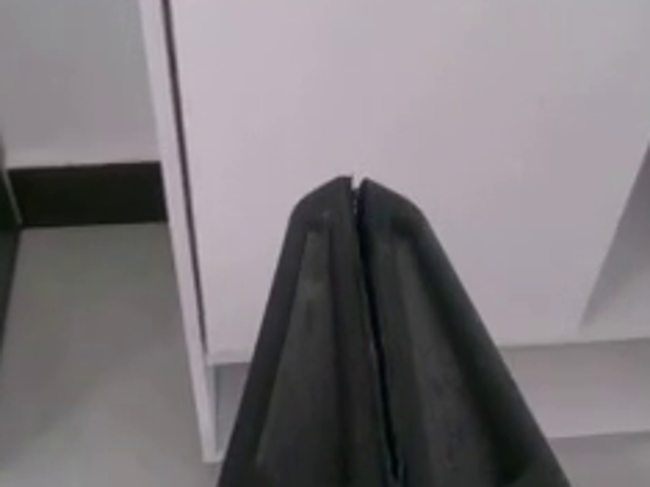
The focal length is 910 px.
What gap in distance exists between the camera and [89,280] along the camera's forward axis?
2.538 ft

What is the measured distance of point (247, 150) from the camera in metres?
0.44

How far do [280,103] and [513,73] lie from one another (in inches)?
4.28

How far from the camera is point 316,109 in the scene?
0.43 metres

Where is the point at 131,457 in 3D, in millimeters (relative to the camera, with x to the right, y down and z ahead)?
(-143, 158, 661)

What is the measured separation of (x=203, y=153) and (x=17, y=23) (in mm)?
311

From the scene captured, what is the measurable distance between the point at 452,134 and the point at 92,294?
42.1 cm

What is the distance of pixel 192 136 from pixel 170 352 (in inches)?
12.85

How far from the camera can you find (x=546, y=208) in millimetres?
495

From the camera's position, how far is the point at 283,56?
1.323 ft

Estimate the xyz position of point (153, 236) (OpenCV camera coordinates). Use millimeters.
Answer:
(-155, -6, 811)

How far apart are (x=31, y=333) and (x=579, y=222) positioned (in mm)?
448

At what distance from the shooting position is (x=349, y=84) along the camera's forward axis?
16.50 inches

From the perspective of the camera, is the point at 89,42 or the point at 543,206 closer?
the point at 543,206

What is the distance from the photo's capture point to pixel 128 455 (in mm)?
663

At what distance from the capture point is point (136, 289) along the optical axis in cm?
77.1

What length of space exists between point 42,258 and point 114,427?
0.19 m

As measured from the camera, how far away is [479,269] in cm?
52.9

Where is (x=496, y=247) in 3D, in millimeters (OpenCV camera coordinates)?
(97, 2, 518)
